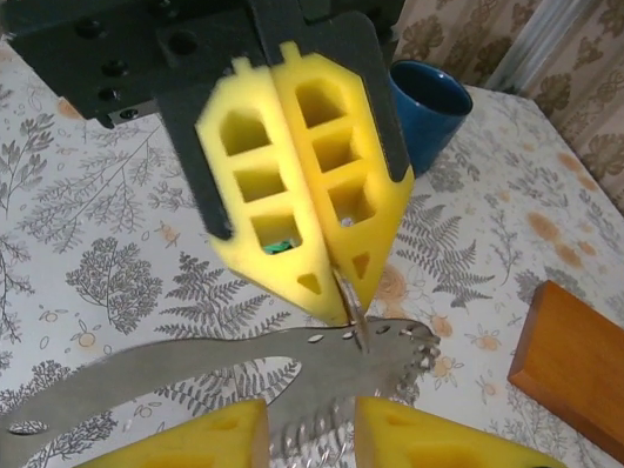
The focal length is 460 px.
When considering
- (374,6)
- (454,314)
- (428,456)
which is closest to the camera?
(428,456)

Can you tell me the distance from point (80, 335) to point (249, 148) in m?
0.216

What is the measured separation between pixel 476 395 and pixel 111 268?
10.81 inches

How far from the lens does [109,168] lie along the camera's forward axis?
1.186 ft

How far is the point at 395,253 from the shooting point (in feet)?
1.326

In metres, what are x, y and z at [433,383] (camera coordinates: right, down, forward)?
(0.087, 0.108, 0.329)

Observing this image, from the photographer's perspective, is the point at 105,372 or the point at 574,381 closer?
the point at 105,372

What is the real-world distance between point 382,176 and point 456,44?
0.711 m

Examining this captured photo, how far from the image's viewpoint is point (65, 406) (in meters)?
0.092

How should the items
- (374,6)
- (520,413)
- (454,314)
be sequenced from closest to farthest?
(374,6)
(520,413)
(454,314)

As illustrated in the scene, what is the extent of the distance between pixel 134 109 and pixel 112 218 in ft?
0.719

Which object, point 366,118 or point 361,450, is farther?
point 366,118

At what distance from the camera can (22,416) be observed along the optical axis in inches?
3.56

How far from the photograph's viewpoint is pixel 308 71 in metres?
0.103

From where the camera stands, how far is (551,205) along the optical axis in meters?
0.544

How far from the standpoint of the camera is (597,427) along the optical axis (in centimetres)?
33.2

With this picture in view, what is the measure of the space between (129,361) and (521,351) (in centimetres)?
35.0

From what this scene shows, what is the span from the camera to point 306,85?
10.4 centimetres

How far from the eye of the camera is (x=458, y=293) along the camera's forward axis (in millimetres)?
397

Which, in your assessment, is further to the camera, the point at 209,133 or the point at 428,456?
the point at 209,133

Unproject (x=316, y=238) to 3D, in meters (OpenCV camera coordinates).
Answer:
(0.001, 0.001, 0.106)

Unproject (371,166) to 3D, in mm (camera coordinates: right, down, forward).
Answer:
(14, -16, 107)

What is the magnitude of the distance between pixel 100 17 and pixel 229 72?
1.14 inches
